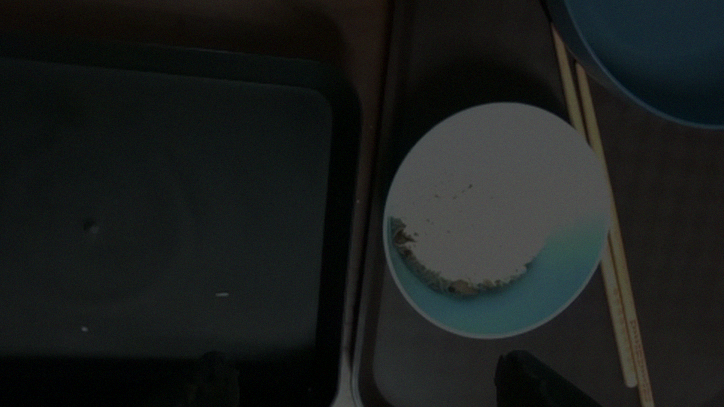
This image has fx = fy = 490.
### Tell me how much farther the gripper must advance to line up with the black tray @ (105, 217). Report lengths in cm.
15.7 cm

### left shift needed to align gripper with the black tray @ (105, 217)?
yes

